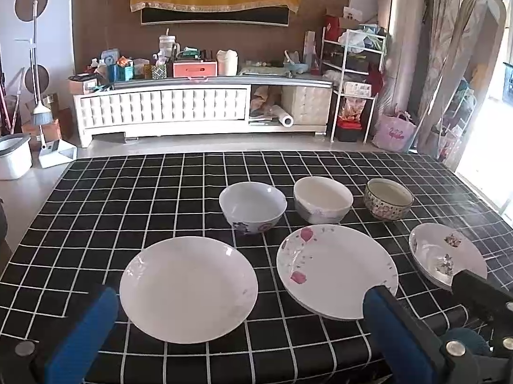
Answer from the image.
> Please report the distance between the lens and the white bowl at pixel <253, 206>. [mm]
It's roughly 522 millimetres from the lens.
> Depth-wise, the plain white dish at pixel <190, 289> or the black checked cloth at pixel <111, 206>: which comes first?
That would be the plain white dish.
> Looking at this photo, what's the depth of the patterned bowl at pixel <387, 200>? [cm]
It's about 52.2 centimetres away.
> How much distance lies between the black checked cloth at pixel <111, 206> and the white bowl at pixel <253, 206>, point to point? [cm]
approx 28.1 centimetres
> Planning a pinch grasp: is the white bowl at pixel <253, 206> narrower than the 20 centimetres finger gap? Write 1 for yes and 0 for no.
1
